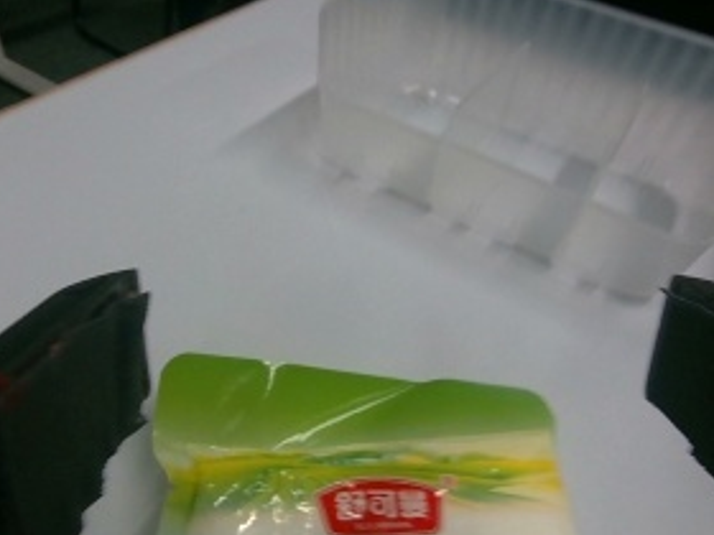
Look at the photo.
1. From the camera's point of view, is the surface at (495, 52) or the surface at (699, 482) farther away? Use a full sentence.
Checking the surface at (699, 482) against the surface at (495, 52), the farther from the camera turns out to be the surface at (495, 52).
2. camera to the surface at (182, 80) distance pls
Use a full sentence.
From where the picture was taken, the surface at (182, 80) is about 397mm away.
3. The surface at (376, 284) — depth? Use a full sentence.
In camera coordinates, the surface at (376, 284) has a depth of 279mm.
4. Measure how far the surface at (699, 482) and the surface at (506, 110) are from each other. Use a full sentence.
distance from the surface at (699, 482) to the surface at (506, 110) is roughly 258mm
